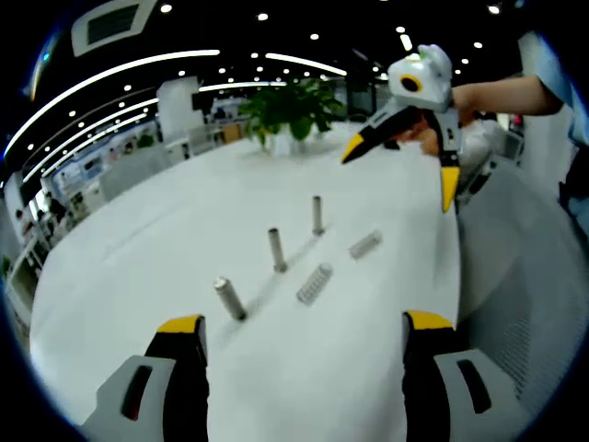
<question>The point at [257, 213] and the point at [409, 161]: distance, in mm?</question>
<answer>543</answer>
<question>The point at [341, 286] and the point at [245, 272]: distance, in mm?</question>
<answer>120</answer>
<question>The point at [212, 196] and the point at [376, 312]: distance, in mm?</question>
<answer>429</answer>
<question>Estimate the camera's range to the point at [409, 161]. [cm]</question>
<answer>57.2</answer>
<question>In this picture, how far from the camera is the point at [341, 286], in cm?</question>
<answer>20.6</answer>
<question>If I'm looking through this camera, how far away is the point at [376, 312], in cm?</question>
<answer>17.3</answer>
